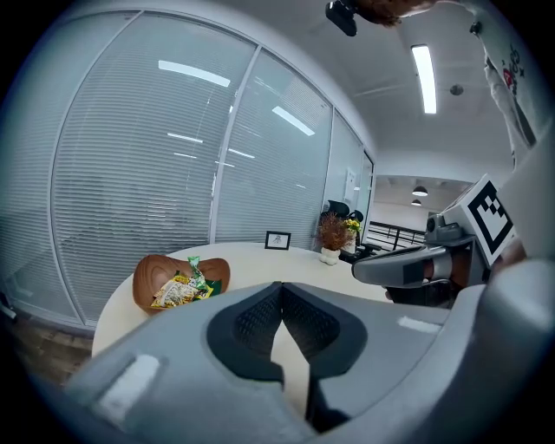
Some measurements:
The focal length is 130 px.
Distance of the surface at <181, 216> from the lens (m)? Digits only.

0.643

Looking at this photo, is the surface at <398, 213> farther from the camera than the surface at <186, 238>? Yes or no?

yes

Distance between the surface at <270, 212> and the surface at <186, 238> please
Answer in m. Digits only.

0.600

which one closer to camera, the surface at <270, 212> or the surface at <323, 172>?

surface at <270, 212>

Estimate the camera's range to the surface at <295, 187>. Answer in m. Digits only.

1.118

How much is the distance from the surface at <398, 213> to the surface at <181, 216> (m)? Digits only.

4.129

In this picture, how far from the camera is the surface at <284, 198> (m)? Digits only.

1.061

